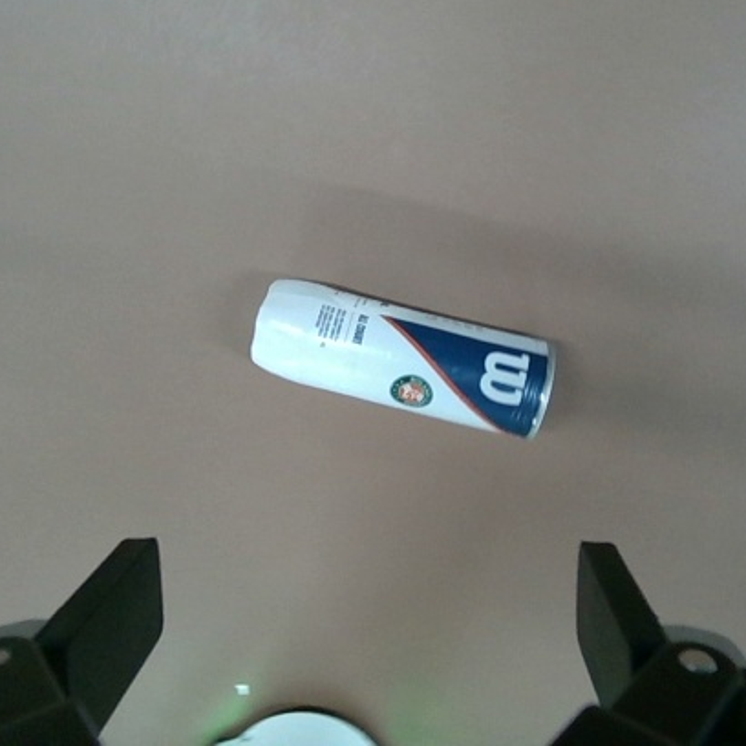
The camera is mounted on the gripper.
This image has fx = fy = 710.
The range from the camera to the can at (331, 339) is 49.0 centimetres.
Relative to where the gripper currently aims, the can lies 4.7 centimetres to the left and 1.7 centimetres up.
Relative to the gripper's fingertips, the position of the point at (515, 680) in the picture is lower.
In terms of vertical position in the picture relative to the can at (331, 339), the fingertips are further down.
